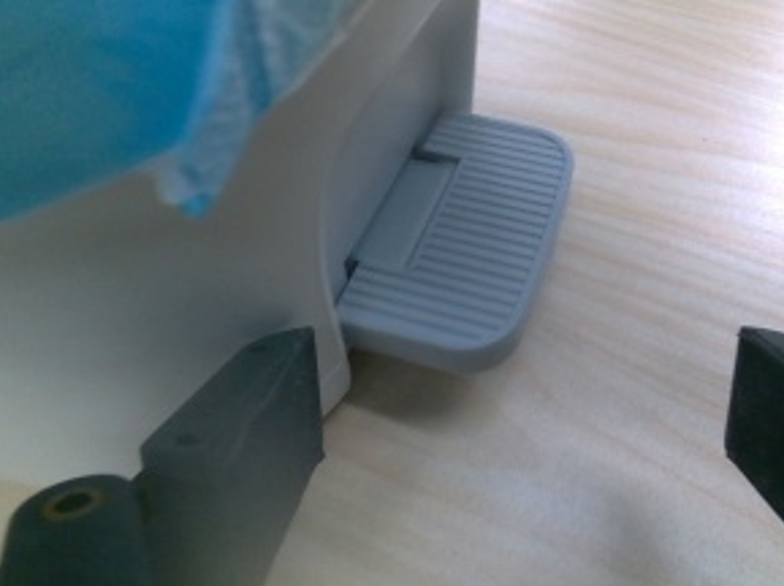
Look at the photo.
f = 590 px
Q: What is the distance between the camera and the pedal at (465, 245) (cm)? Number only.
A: 13.1
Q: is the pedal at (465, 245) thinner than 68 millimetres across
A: yes
